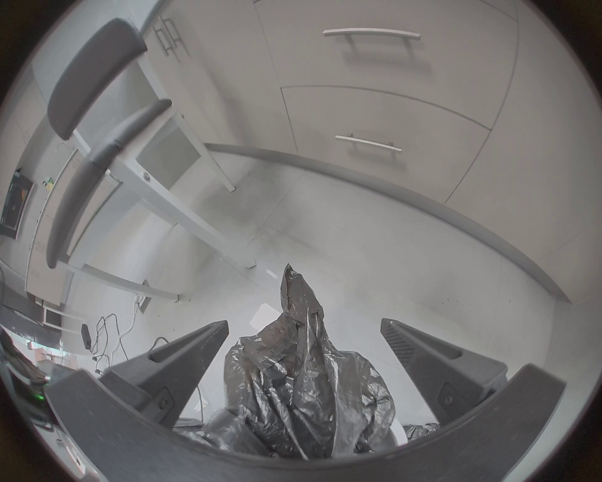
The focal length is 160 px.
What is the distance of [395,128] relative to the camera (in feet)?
0.86

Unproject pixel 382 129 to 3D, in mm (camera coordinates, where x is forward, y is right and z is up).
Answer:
(282, 175, 236)

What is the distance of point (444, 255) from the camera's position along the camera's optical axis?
1.242 feet

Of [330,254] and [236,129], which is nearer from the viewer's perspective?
[330,254]

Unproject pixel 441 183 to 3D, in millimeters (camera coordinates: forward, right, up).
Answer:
(291, 326, 133)

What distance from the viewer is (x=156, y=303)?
49.1 cm

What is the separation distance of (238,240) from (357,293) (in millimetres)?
411

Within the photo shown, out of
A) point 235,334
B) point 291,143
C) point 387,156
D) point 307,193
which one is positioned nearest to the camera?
point 387,156

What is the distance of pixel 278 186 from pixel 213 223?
0.986 feet

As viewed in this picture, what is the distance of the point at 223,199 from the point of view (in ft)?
2.13

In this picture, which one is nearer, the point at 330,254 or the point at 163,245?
the point at 330,254

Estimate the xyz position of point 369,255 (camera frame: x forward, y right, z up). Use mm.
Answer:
(430, 190, -40)

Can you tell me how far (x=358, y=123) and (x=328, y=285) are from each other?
0.40 metres

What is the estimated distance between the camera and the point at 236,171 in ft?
2.37

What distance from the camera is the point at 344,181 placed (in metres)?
0.56

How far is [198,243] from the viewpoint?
575mm

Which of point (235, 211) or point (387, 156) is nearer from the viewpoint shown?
point (387, 156)

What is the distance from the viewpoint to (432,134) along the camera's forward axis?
0.22m

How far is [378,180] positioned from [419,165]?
17.9 cm

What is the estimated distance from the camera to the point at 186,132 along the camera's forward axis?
1.264ft

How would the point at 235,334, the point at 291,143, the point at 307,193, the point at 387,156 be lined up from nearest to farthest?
the point at 387,156
the point at 235,334
the point at 291,143
the point at 307,193

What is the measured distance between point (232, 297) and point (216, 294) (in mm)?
66

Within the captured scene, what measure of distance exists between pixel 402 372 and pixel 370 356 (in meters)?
0.10
